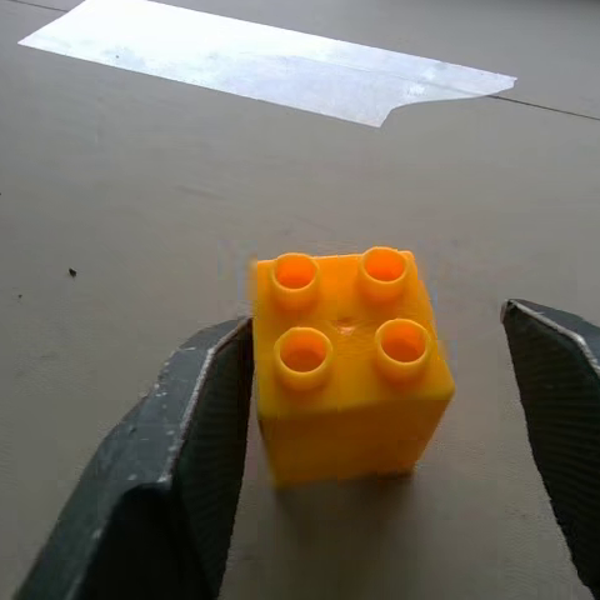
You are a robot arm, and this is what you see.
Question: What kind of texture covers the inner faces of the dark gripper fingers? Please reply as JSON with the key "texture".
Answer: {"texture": "fine ridges"}

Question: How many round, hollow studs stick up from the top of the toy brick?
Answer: Four studs

Question: Report the depth value at the yellow cube seen at column 348, row 363. Tell me briefly.
Answer: Around 8.4 centimeters.

Question: how wide the yellow cube seen at column 348, row 363 is? Tell me briefly.
Answer: Roughly 3.3 centimeters.

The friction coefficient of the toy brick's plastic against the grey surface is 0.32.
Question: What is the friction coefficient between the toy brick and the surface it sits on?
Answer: It is 0.32

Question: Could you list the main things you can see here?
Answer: A toy brick, two gripper fingers, a pale strip and a grey surface

Question: Could you tell me how long the yellow cube seen at column 348, row 363 is in the real world? Answer in a sentence.
Answer: It comes to about 4.6 centimeters.

